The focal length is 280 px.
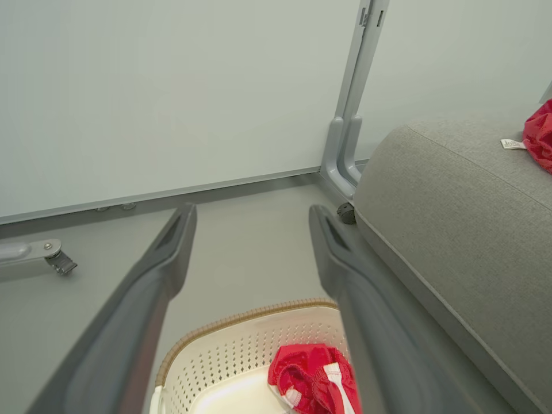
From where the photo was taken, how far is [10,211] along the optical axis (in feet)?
1.83

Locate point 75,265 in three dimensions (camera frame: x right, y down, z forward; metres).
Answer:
(-0.422, 0.126, 0.547)

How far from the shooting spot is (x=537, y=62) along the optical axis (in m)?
1.03

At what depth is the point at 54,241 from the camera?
1.758 ft

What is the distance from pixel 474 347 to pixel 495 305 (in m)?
0.10

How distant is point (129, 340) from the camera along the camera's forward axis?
58 mm

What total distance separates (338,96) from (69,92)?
62.9cm

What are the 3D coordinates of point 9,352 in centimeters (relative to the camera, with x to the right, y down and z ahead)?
(-46.9, 26.1, 43.5)

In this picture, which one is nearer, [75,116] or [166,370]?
[166,370]

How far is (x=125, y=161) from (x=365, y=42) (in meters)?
0.65

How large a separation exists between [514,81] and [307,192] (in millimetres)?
861

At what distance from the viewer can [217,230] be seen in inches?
28.58

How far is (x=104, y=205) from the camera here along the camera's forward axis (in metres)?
0.65

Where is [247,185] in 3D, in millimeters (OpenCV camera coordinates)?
(-91, -69, 889)

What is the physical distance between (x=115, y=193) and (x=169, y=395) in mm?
490

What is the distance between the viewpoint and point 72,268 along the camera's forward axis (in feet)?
1.80

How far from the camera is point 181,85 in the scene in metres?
0.57

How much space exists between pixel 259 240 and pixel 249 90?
1.192 feet

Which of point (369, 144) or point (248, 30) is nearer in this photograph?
point (248, 30)

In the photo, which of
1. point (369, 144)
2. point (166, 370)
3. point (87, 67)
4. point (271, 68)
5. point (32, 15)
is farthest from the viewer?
point (369, 144)

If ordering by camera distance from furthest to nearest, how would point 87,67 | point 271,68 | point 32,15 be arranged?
point 271,68, point 87,67, point 32,15

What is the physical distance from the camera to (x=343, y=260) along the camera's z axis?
0.08 metres

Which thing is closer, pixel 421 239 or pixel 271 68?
pixel 421 239
